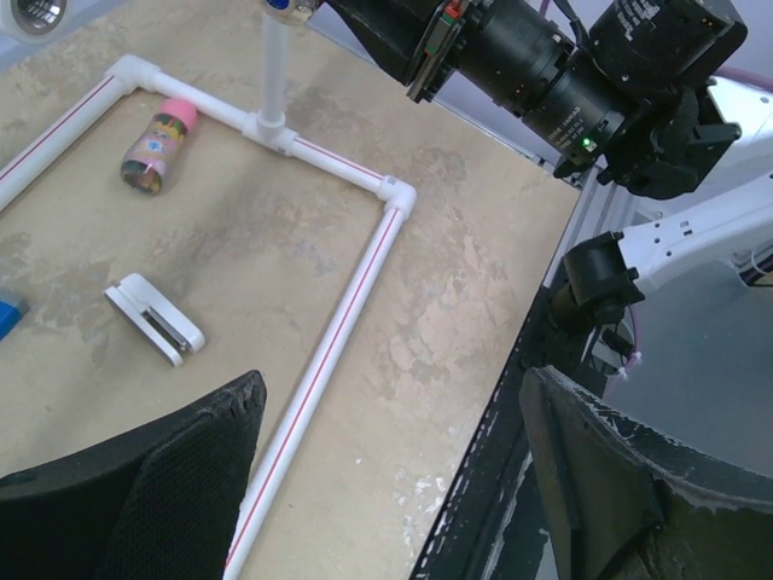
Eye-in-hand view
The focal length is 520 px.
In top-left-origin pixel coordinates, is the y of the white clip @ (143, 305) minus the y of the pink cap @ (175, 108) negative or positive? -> positive
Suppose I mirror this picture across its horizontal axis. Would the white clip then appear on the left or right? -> left
